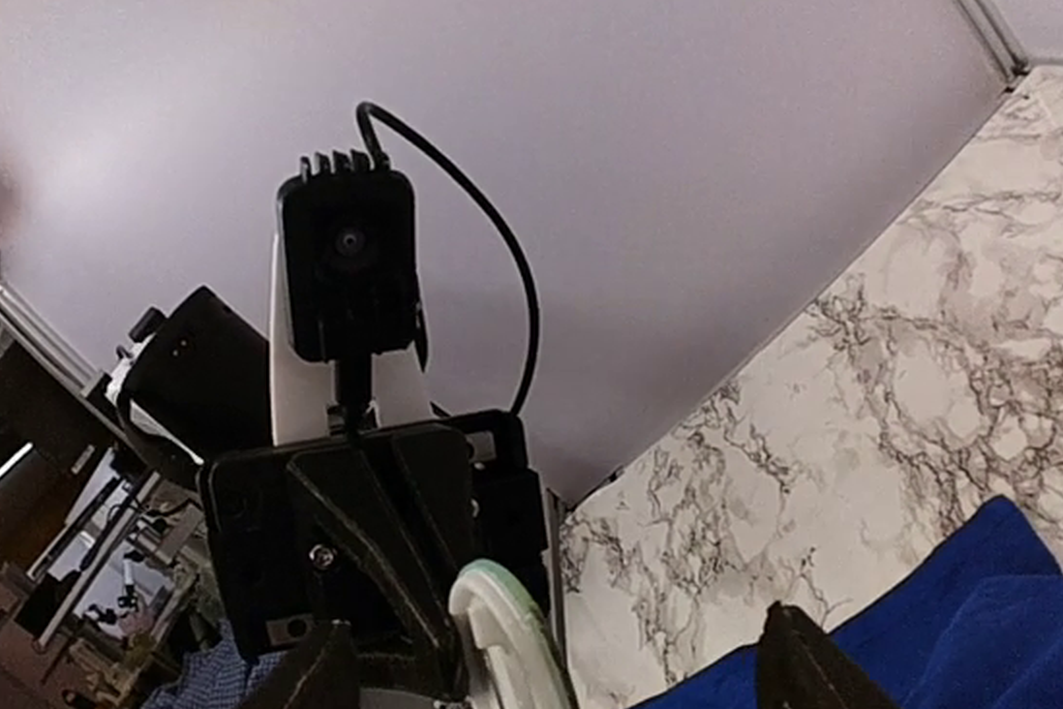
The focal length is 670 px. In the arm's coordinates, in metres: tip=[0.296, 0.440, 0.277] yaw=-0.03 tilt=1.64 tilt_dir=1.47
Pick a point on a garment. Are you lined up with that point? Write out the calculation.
Garment: pixel (1044, 673)
Going straight down, the gripper lands at: (551, 658)
Offset right in the picture: about 0.059 m
Offset up in the picture: about 0.035 m, after correcting for the viewing angle (in raw pixels, the point is below the landing spot)
Picture right, in the arm's axes = (cos(yaw), sin(yaw)) = (cos(-0.03), sin(-0.03)) = (1.000, -0.030)
Picture up, in the arm's axes = (-sin(yaw), cos(yaw)) = (0.030, 1.000)
Move = offset right * picture right + offset up * picture up = 0.059 * (1.000, -0.030) + 0.035 * (0.030, 1.000) = (0.060, 0.033) m
Target = tip + move = (0.296, 0.440) + (0.060, 0.033) = (0.356, 0.473) m
Distance to move = sqrt(0.060^2 + 0.033^2) = 0.068 m
Lined up (within 0.02 m)? 0.068 >= 0.02, so no
